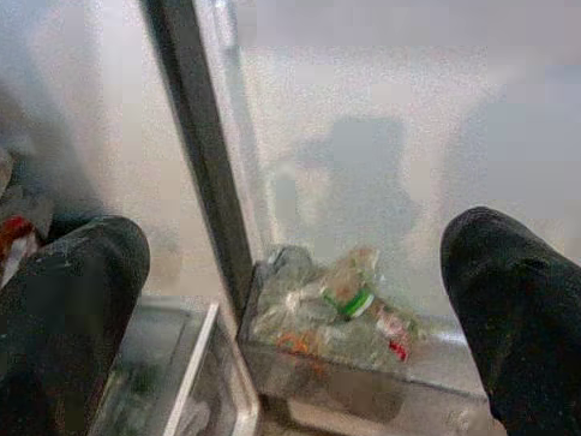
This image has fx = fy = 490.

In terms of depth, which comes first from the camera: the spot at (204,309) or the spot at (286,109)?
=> The spot at (286,109), by the look of it.
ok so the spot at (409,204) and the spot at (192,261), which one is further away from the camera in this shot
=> That's the spot at (192,261).
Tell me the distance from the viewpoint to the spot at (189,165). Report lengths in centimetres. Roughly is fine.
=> The depth is 44 centimeters.
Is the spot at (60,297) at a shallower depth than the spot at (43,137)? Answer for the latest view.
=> Yes
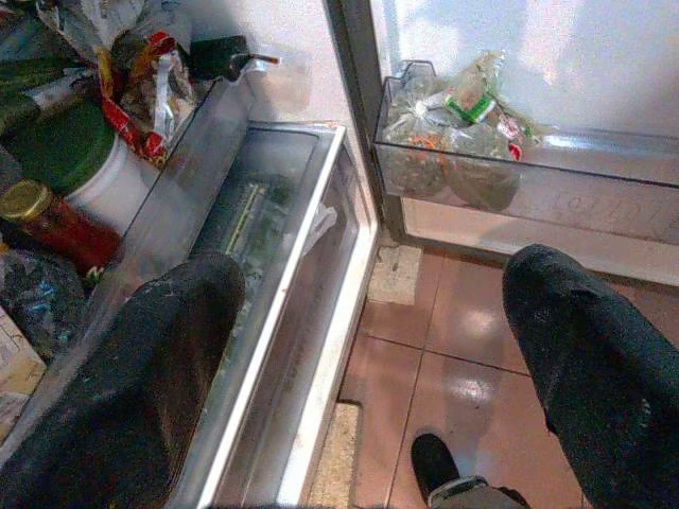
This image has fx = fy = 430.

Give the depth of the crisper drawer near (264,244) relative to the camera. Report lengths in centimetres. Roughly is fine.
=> 53 centimeters or so.
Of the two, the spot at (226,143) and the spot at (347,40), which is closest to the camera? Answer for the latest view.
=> The spot at (347,40), by the look of it.
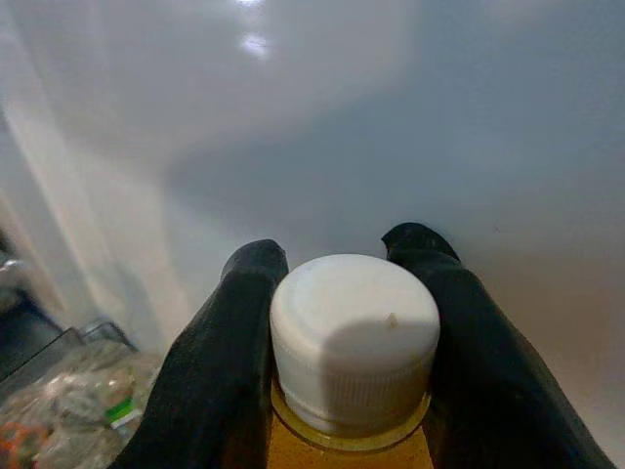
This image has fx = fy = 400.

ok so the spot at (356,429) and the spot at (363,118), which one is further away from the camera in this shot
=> The spot at (363,118) is deeper.
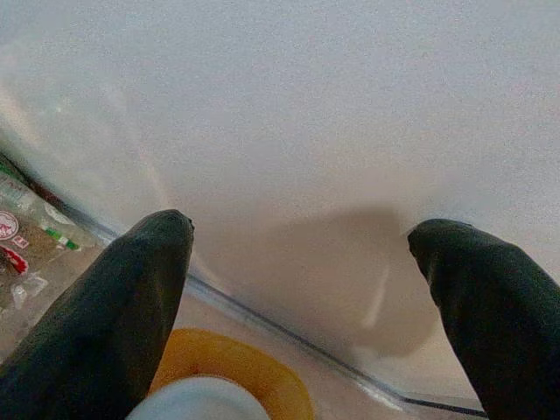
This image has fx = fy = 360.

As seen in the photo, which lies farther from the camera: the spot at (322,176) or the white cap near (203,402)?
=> The spot at (322,176) is farther.
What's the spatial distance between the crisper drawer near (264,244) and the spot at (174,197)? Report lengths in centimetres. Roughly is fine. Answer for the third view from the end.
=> They're about 12 centimeters apart.
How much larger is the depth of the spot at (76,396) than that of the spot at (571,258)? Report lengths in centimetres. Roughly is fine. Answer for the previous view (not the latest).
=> Estimated 24 centimeters.
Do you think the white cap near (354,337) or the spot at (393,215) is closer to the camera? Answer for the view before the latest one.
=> That's the white cap near (354,337).
